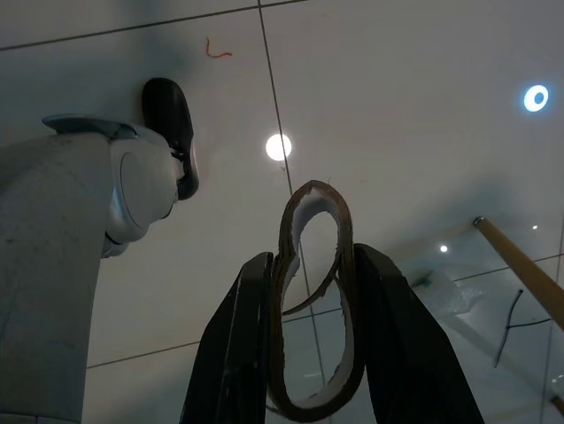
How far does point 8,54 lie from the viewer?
21.23 inches

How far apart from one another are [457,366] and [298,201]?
0.057m

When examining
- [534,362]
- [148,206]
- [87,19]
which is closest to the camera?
[148,206]

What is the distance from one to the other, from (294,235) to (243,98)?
54.3 centimetres

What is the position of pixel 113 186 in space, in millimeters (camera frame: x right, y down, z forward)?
(-103, -15, 219)

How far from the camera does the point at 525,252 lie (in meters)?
0.804

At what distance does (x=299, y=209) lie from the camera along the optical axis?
10.6 cm

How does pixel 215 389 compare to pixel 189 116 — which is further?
pixel 189 116

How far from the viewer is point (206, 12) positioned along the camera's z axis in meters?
0.563

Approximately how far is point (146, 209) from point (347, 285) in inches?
8.17

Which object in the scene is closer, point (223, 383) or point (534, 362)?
point (223, 383)

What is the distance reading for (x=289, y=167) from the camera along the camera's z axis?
64.7 cm

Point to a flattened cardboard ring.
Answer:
(313, 302)

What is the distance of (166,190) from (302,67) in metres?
0.379

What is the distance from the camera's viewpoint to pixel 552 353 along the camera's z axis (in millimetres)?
873

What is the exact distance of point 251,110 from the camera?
0.613 m

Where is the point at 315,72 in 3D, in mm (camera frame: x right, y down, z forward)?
(58, -238, 609)

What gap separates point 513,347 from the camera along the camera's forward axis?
853 mm
